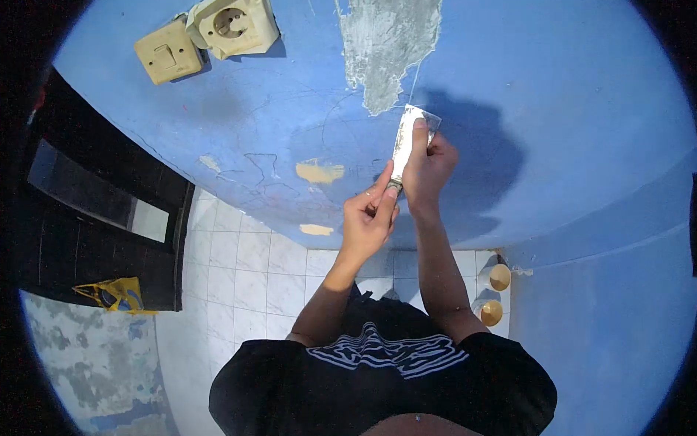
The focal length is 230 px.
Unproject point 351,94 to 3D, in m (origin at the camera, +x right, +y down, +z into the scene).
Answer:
(0.003, -0.158, 0.261)

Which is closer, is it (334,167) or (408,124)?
(408,124)

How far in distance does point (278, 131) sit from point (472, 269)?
5.326 feet

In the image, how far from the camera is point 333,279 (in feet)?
1.148

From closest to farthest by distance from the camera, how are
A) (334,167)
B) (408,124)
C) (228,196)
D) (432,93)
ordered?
(432,93)
(408,124)
(334,167)
(228,196)

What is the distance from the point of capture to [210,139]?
0.347 metres

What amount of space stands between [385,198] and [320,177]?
0.744 feet

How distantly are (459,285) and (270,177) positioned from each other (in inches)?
18.15

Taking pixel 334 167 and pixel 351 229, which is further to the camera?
pixel 334 167

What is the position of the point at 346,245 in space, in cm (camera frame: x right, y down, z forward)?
(-0.3, 4.0, 32.9)

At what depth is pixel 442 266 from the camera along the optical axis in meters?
0.340

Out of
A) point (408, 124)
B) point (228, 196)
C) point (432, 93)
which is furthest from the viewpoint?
point (228, 196)

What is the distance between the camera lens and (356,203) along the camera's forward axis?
1.010 ft

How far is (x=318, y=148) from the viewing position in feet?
1.288

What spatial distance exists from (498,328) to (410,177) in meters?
1.643

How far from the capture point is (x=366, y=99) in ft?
0.880

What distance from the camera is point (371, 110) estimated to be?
0.290 m

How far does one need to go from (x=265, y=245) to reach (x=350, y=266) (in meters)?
1.555

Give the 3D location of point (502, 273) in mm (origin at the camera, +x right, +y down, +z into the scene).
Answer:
(1065, 383, 1274)

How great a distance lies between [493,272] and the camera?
4.274 ft

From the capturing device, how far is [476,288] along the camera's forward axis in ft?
4.660

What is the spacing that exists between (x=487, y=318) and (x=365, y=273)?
921 millimetres
